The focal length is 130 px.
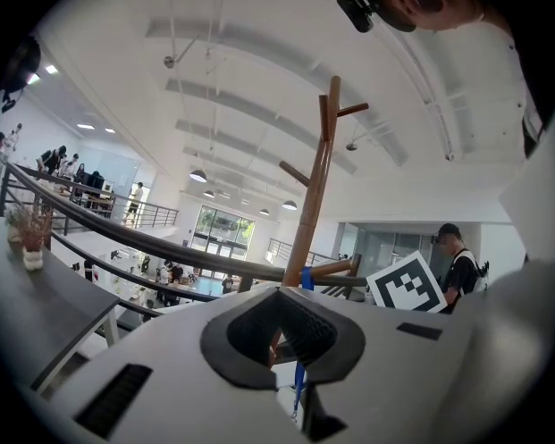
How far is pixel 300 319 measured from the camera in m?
0.075

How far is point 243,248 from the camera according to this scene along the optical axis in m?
6.568

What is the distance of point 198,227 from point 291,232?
4592 millimetres

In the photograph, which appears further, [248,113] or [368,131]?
[248,113]

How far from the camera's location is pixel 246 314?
7.0 centimetres

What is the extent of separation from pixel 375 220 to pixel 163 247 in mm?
4345

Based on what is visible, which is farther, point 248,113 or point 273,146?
point 273,146

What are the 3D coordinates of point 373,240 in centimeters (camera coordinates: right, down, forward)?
(375.6, 74.3, 464.2)

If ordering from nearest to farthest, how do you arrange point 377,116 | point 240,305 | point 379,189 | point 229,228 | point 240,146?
point 240,305 → point 377,116 → point 379,189 → point 240,146 → point 229,228

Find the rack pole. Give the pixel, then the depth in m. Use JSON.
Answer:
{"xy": [312, 207], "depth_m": 0.231}

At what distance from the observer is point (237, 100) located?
8.187 ft

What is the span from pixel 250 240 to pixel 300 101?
581.6cm

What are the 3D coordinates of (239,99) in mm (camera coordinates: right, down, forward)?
(-914, -2884, 2481)

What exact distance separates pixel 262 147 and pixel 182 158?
355.1cm

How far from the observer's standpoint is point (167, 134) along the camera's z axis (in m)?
3.266

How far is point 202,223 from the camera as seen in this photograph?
20.609 ft

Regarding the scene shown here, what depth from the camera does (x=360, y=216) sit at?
147.66 inches

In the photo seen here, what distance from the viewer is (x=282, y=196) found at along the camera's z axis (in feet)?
21.693
